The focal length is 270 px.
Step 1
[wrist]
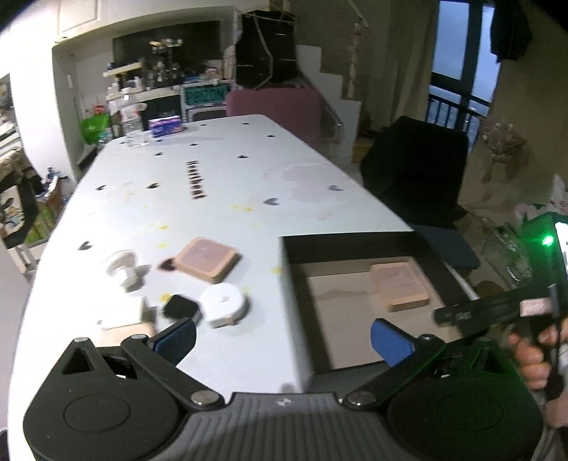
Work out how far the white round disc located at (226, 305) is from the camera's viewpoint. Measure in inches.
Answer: 11.6 inches
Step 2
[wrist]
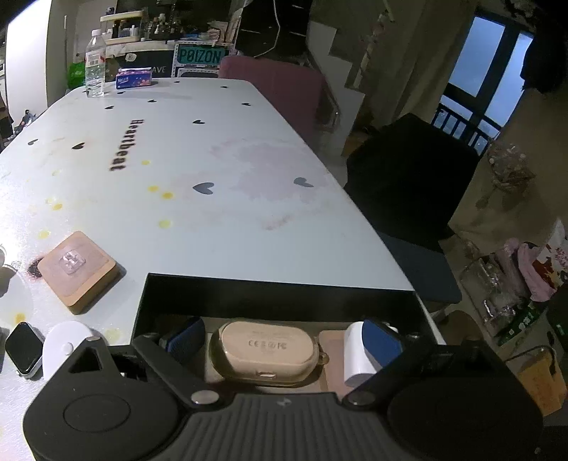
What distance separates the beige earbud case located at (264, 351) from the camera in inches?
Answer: 6.4 inches
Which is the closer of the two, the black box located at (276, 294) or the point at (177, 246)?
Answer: the black box located at (276, 294)
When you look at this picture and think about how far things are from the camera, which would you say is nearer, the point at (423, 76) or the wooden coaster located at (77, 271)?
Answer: the wooden coaster located at (77, 271)
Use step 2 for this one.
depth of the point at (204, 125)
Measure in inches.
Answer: 18.5 inches
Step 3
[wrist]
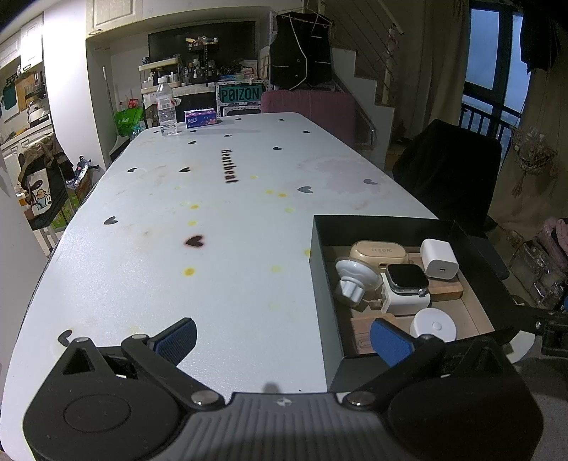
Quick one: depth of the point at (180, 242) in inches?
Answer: 14.1 inches
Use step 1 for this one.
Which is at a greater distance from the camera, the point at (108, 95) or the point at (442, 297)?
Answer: the point at (108, 95)
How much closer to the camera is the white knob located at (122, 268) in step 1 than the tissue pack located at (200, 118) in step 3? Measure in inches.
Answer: 21.6 inches
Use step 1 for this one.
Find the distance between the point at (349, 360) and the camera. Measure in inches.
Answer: 10.3 inches
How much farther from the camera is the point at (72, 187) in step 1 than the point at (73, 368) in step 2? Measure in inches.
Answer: 60.3 inches
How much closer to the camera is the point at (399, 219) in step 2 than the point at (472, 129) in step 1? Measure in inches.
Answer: 33.2 inches
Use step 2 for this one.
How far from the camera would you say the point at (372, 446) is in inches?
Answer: 1.7 inches
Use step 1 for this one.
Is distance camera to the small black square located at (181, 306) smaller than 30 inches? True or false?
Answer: true
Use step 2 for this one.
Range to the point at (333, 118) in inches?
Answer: 79.1 inches
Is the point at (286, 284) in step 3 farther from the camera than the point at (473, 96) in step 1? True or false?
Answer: false
